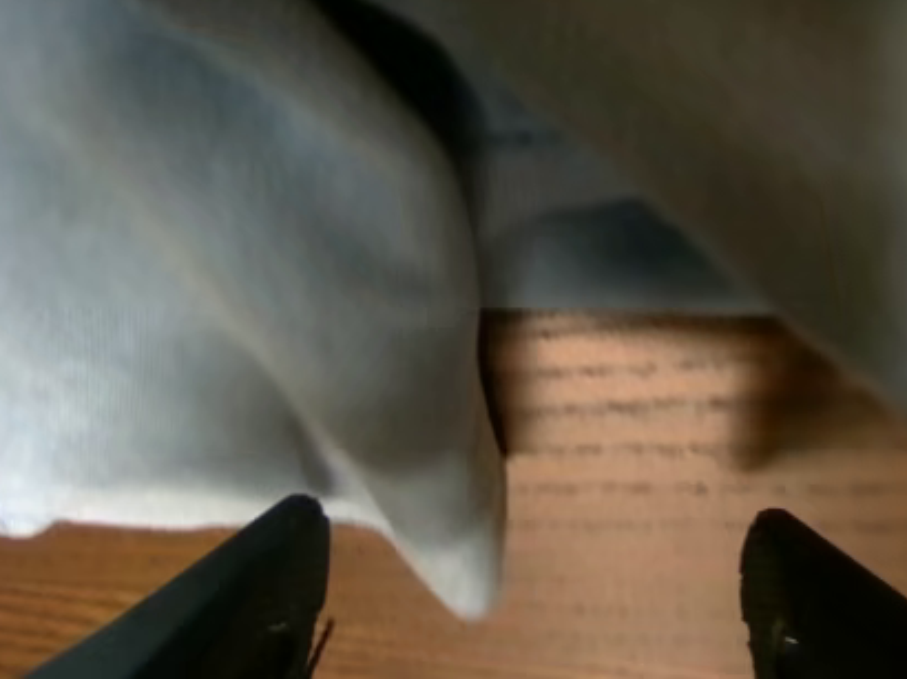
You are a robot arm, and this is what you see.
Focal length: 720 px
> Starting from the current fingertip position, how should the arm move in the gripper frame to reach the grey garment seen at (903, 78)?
right 1.6 inches, up 2.3 inches and forward 0.4 inches
